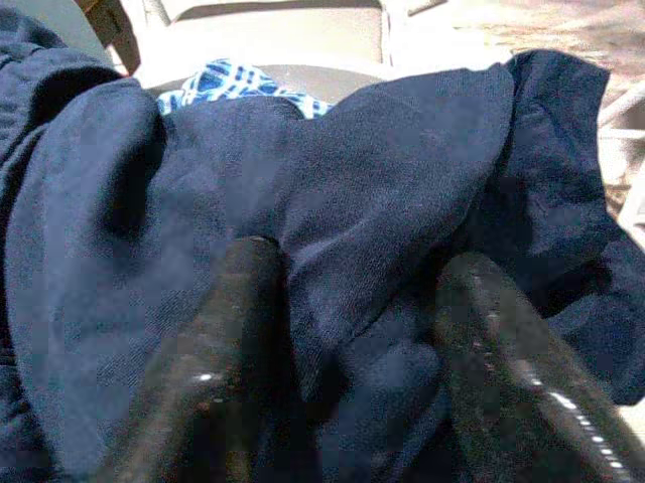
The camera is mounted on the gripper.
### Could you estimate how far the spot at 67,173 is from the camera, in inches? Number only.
5.3

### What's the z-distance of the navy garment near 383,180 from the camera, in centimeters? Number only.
9.4

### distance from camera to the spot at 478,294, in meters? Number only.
0.075

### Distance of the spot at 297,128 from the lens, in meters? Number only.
0.106

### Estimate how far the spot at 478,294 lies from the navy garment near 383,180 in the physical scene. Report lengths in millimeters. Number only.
34

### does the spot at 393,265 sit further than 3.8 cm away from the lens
yes

